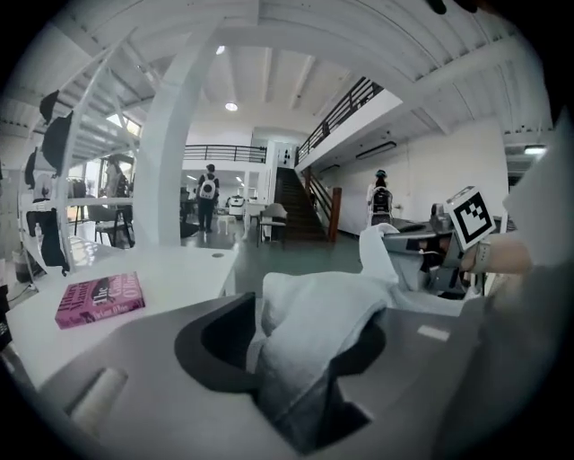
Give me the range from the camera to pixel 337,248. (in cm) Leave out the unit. 266.2
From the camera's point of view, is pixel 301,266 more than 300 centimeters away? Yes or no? No
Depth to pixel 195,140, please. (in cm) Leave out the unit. 514.9
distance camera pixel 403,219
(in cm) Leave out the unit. 238.1
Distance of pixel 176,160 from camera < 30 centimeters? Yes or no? No
